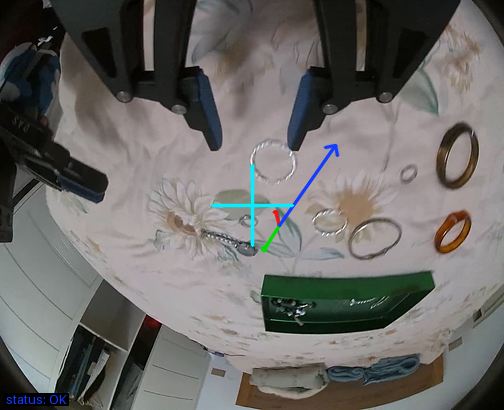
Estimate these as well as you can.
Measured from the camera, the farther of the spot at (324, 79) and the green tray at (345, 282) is the green tray at (345, 282).
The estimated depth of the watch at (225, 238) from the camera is 23.9 cm.
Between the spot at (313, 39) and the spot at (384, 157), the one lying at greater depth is the spot at (384, 157).
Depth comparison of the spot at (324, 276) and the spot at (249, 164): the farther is the spot at (324, 276).
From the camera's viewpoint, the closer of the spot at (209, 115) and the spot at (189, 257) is the spot at (209, 115).
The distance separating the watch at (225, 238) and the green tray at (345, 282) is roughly 18.3 cm.
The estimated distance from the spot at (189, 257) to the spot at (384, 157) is 28.7 cm.
